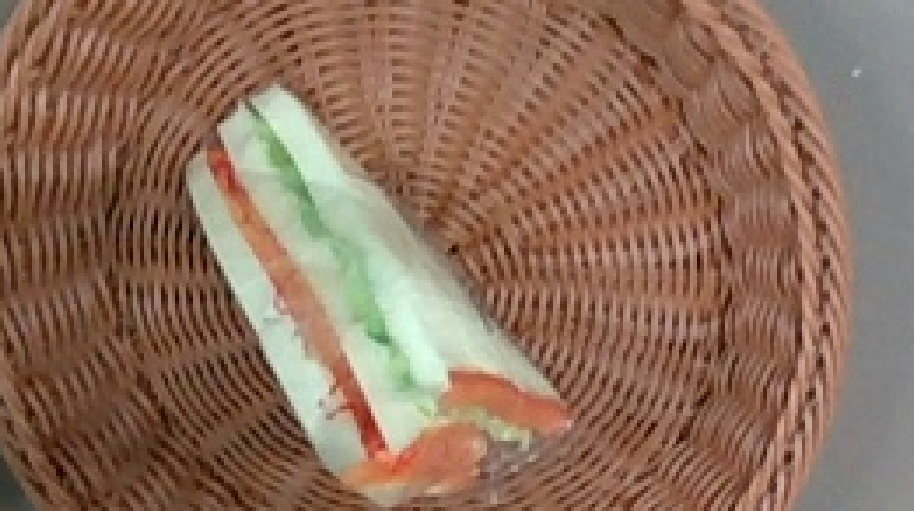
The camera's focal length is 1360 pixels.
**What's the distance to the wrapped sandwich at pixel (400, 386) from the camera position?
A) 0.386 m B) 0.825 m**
A

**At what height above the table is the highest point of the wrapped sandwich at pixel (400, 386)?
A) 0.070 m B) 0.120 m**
B

